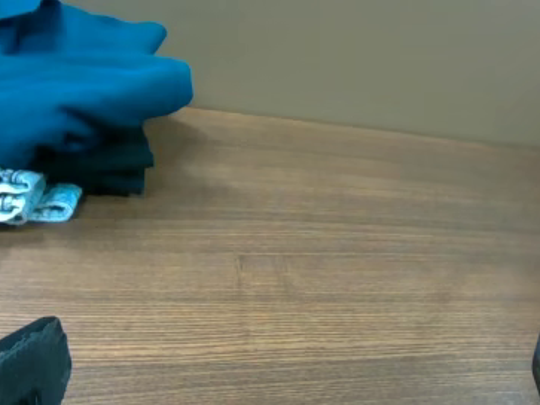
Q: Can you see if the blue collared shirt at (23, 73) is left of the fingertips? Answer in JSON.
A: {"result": true}
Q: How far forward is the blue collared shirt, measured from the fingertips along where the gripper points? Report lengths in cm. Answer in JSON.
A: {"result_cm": 28.0}
